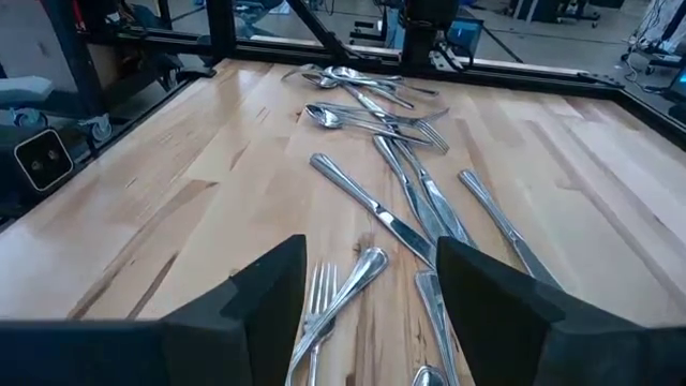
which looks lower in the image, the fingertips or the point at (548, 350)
The point at (548, 350).

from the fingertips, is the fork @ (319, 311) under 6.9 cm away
No.

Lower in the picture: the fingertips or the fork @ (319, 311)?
The fork @ (319, 311).

